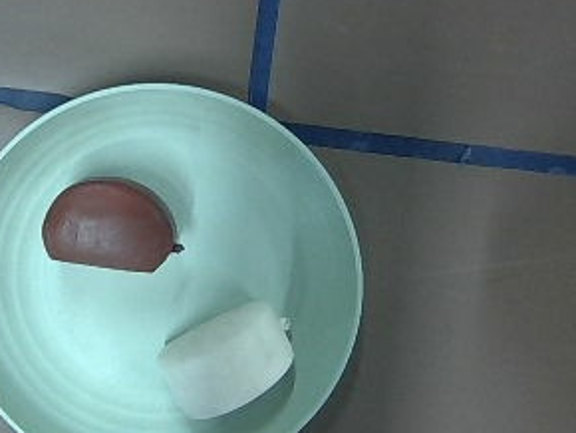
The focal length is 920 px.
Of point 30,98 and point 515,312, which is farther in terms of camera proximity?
point 515,312

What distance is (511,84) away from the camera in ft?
1.553

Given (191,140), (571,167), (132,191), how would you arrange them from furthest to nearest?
1. (571,167)
2. (191,140)
3. (132,191)

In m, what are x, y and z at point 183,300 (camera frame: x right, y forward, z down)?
(-0.053, 0.471, 0.043)

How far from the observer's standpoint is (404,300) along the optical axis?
487 mm

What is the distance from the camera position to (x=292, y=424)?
1.530ft

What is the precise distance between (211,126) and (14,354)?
0.504 feet

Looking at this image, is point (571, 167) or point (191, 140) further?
point (571, 167)

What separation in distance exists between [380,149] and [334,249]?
56mm

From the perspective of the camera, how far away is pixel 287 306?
475 mm

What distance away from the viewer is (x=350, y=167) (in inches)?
18.59

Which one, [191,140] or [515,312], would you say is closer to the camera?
[191,140]

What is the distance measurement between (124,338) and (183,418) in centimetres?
5.1

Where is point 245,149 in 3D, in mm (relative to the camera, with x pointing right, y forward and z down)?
(-21, 454, -33)

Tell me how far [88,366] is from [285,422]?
0.104m

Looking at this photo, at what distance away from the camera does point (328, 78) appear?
0.463 metres

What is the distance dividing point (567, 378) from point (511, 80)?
158 millimetres

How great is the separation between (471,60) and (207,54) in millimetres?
131

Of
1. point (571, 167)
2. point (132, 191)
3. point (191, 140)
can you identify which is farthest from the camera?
point (571, 167)

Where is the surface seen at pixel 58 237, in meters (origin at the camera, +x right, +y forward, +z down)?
(-0.106, 0.420, 0.010)

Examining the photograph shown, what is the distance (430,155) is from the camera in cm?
47.5

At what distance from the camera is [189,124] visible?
44.9 centimetres

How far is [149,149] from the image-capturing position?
0.454 m
